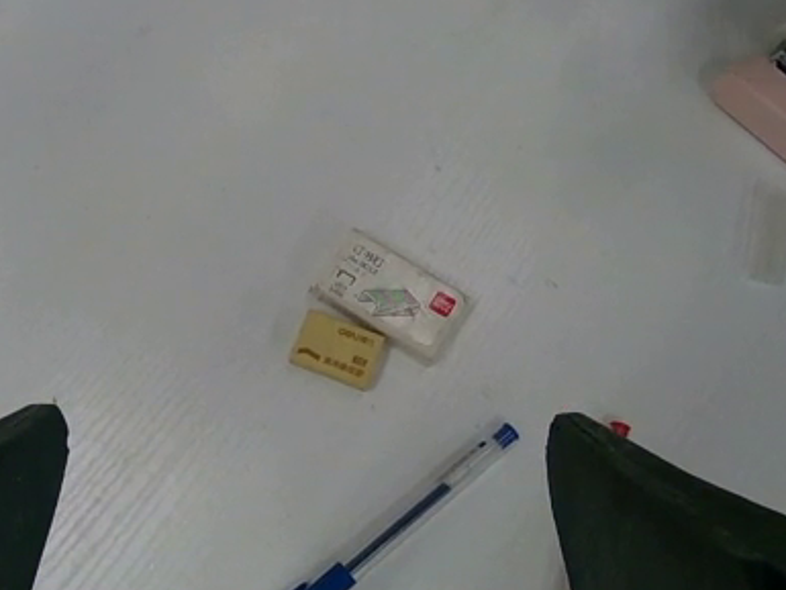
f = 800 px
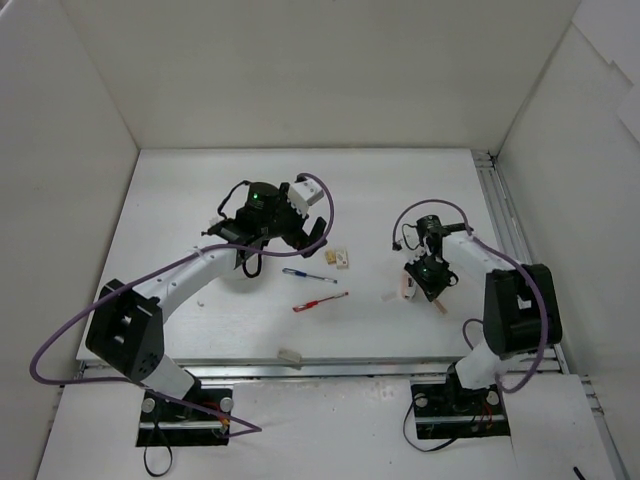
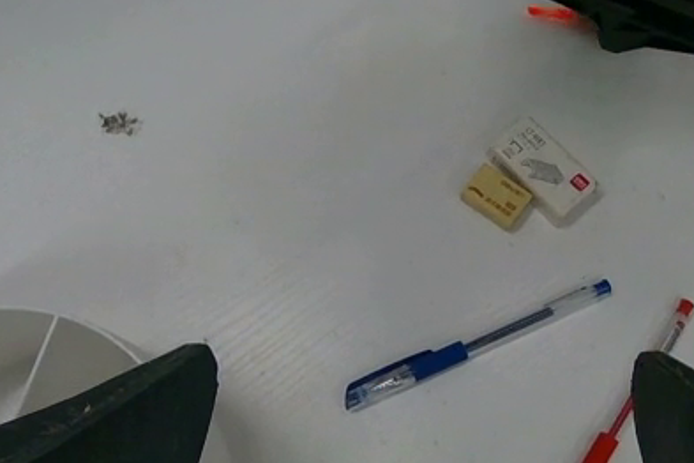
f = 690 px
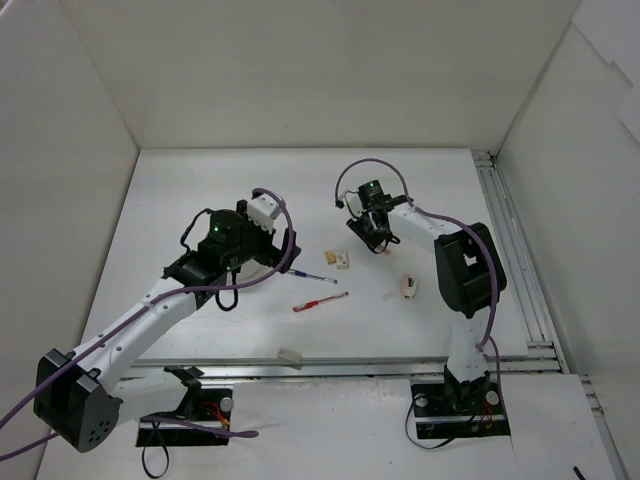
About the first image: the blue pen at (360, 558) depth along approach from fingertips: 1.7 in
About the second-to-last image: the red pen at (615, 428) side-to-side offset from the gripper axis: 3.5 in to the right
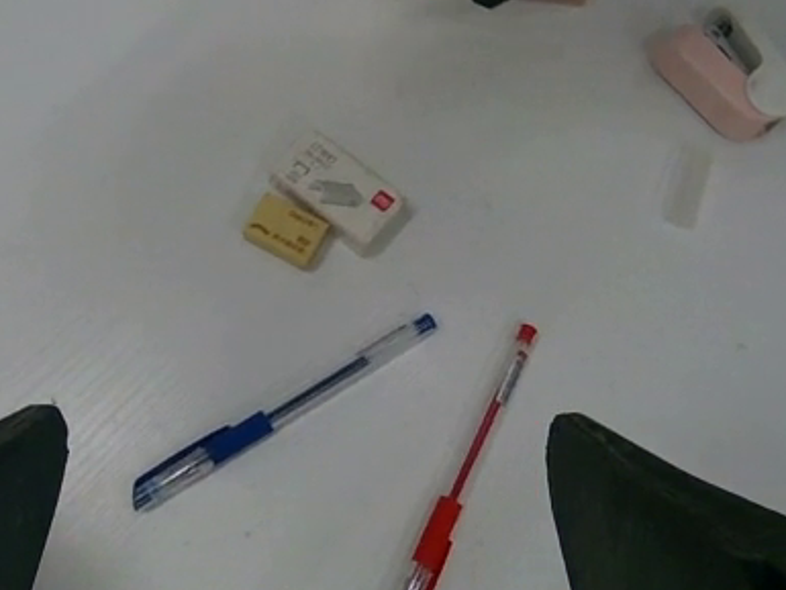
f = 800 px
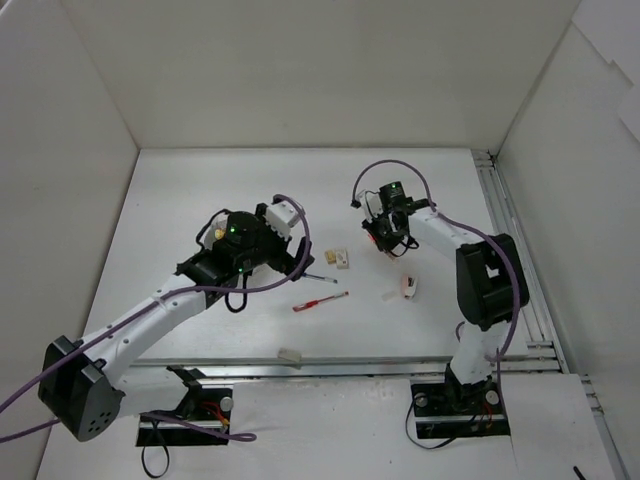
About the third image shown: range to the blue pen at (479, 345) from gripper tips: 7.9 in
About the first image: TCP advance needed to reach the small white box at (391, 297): 4.9 in
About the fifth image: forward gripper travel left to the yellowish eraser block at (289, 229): 6.9 in
